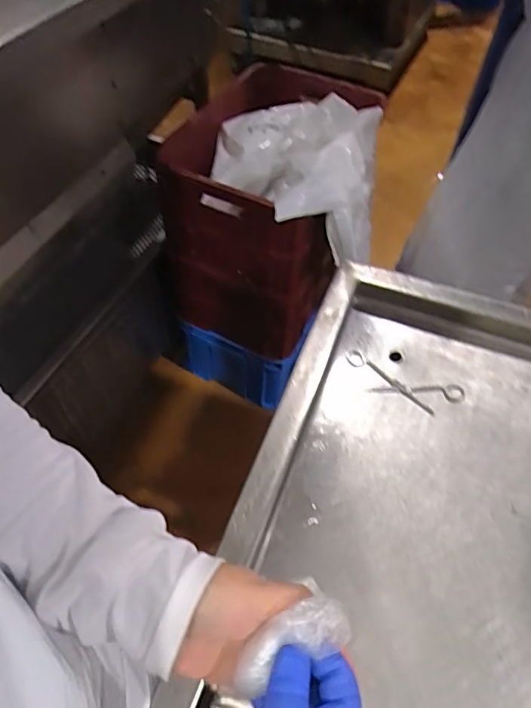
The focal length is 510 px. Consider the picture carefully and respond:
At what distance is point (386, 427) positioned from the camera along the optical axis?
0.651 meters

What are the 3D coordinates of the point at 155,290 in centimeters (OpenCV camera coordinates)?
(-28.5, -16.2, 131.7)

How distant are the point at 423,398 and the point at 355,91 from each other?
33.03 inches

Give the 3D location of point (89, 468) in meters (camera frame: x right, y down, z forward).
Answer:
(-0.122, 0.079, 0.353)

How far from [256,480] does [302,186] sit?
2.003 ft

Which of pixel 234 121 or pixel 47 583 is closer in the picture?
pixel 47 583

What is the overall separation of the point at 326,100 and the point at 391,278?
0.561 m

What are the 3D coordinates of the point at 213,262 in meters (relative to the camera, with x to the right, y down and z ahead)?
(-0.120, -0.209, 1.166)

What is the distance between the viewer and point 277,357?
1.337 metres

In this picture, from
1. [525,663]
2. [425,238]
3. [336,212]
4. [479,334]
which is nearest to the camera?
[525,663]

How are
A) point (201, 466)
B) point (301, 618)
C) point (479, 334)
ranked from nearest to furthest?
point (301, 618) → point (479, 334) → point (201, 466)

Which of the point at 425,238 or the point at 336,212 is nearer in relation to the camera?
the point at 336,212

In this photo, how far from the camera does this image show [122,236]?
126.0cm

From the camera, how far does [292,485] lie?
597 mm

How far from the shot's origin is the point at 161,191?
1.152 meters

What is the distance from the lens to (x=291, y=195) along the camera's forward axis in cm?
96.4

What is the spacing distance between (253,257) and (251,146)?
236 millimetres

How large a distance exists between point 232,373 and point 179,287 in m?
0.331

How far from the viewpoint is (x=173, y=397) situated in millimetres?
1556

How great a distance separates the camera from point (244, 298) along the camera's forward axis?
48.52 inches

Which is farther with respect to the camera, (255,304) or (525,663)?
(255,304)

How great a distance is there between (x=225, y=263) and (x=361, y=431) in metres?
0.627

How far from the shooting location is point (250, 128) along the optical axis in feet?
3.771
